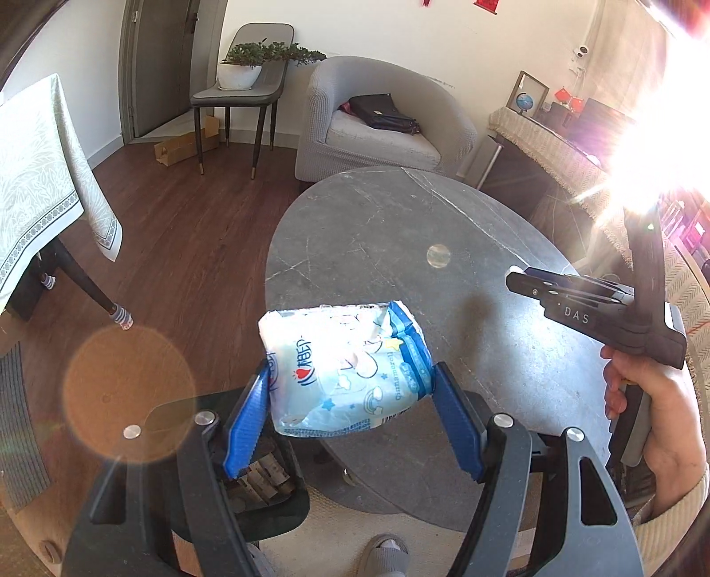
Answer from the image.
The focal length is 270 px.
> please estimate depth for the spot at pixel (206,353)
approximately 643 mm
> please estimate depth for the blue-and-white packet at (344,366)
approximately 104 mm
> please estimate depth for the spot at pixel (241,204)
approximately 1053 mm
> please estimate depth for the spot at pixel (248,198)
approximately 1097 mm
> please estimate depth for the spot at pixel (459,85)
approximately 1150 mm
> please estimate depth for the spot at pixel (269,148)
approximately 1450 mm
